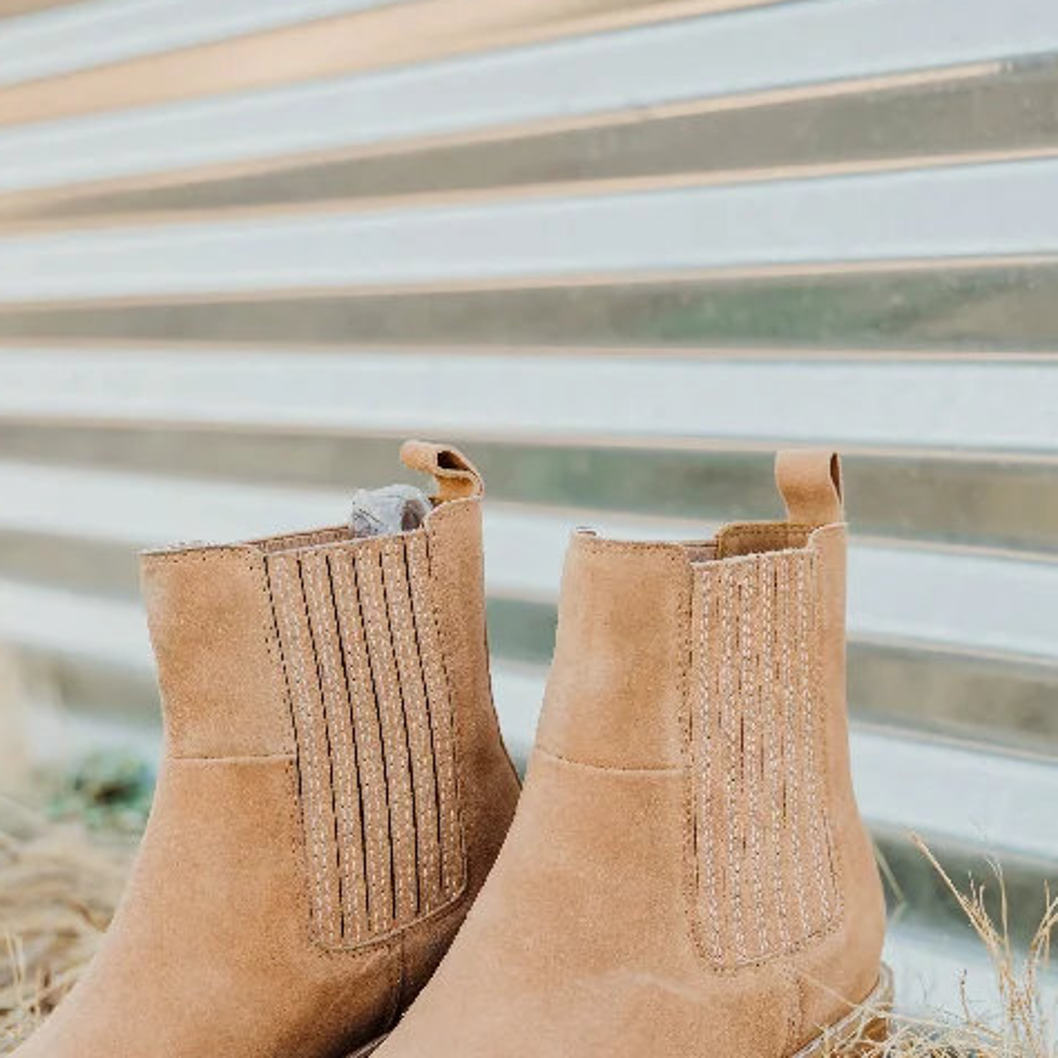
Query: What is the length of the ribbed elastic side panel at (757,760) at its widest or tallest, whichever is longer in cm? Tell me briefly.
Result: At its longest, the ribbed elastic side panel at (757,760) measures roughly 12.0 cm.
